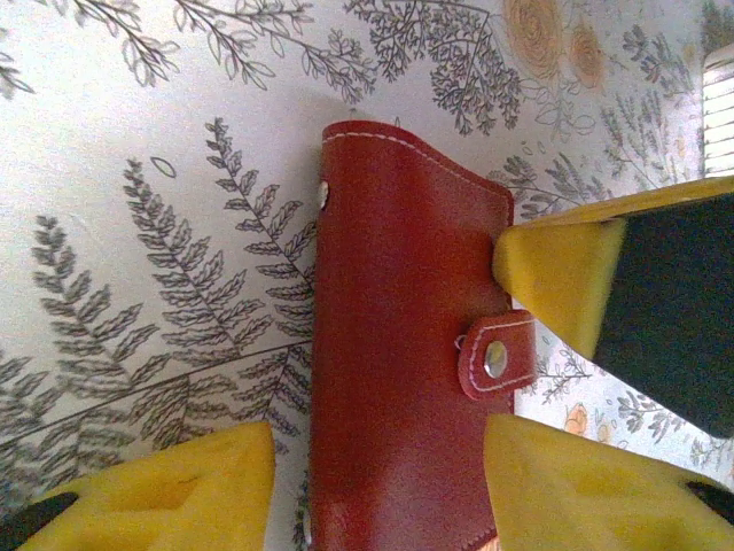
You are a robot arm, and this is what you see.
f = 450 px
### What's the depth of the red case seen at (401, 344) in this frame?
It's about 100 millimeters away.

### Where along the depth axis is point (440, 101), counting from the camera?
Its depth is about 138 millimeters.

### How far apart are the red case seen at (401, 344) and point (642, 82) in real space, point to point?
roughly 228 millimeters

